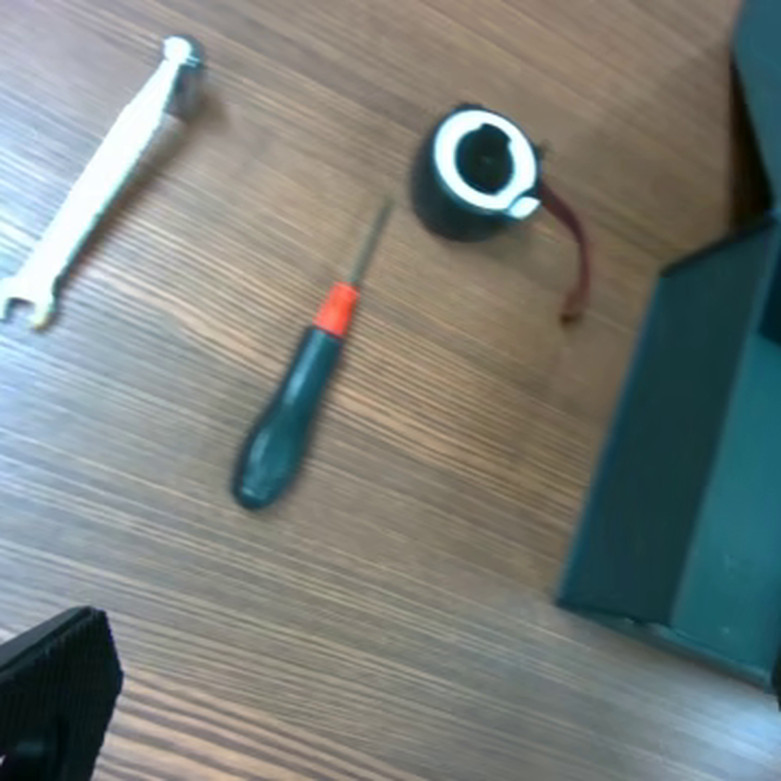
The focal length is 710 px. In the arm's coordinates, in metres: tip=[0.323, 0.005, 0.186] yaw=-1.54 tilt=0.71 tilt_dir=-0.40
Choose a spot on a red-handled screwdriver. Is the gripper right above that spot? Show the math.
Red-handled screwdriver: at (274, 445)
Going straight down, the gripper lands at: (276, 557)
Error right in the image: about -0.005 m
Error up in the image: about 0.043 m
Image right, in the arm's axes = (cos(yaw), sin(yaw)) = (cos(-1.54), sin(-1.54)) = (0.031, -1.000)
Image up, in the arm's axes = (-sin(yaw), cos(yaw)) = (1.000, 0.031)
Move = error right * image right + error up * image up = -0.005 * (0.031, -1.000) + 0.043 * (1.000, 0.031) = (0.043, 0.006) m
Target = tip + move = (0.323, 0.005) + (0.043, 0.006) = (0.366, 0.011) m
Length of the move = sqrt(0.043^2 + 0.006^2) = 0.043 m
Lined up (within 0.02 m)? 0.043 >= 0.02, so no
